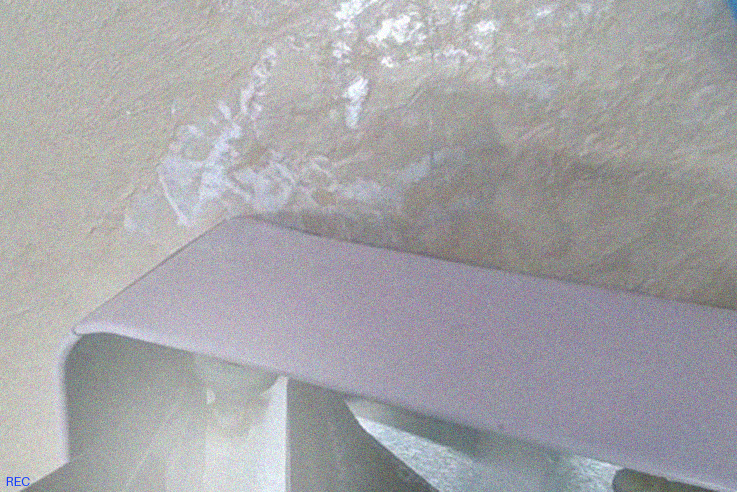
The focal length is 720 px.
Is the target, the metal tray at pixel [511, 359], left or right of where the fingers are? right
